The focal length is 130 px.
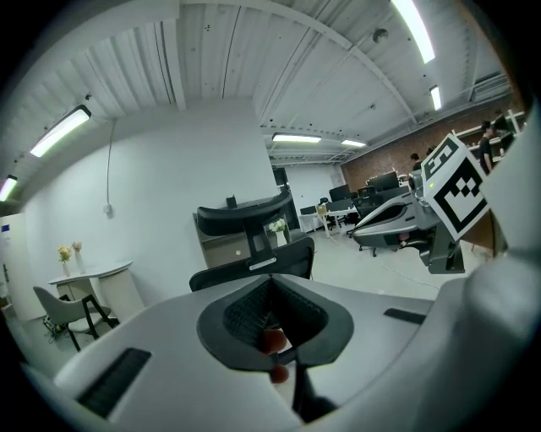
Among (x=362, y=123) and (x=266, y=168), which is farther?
(x=362, y=123)

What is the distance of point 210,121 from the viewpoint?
1272 millimetres

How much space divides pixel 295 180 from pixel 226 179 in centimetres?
373.4

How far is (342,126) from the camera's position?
9.088ft

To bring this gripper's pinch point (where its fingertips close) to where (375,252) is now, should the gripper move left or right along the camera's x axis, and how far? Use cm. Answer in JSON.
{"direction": "right", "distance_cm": 186.6}

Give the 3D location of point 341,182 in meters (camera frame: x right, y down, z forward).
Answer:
(3.146, -1.423, 5.142)

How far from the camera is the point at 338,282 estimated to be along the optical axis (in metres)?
1.50

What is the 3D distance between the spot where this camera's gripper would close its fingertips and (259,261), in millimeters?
272

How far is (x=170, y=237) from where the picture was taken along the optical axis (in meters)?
1.05

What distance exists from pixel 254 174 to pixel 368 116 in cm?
348.0

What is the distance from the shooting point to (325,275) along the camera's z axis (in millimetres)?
1767

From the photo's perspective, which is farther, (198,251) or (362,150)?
(362,150)

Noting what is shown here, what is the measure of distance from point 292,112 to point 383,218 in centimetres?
276.7

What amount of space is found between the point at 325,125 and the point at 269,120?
152.4cm

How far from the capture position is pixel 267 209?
1.153 ft

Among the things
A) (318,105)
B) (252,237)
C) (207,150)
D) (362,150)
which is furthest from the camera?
(362,150)

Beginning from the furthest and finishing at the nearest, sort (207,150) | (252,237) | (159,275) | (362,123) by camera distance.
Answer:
(362,123) → (207,150) → (159,275) → (252,237)

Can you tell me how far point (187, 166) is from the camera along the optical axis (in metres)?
1.16

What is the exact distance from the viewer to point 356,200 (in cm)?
194.8

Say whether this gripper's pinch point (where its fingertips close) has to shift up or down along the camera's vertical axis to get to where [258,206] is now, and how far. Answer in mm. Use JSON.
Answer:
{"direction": "up", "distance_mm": 77}

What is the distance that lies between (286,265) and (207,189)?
1.12 m

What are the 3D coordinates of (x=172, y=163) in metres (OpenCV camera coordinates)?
(-1.024, -0.544, 1.101)

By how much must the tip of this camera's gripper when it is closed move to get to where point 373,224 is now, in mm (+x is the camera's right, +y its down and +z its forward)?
(143, -38, 47)

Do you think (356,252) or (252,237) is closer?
(252,237)

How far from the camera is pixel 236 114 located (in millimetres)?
1403

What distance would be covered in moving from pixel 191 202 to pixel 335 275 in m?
2.11

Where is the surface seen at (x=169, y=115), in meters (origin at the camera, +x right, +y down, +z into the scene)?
(-1.242, -1.235, 1.084)
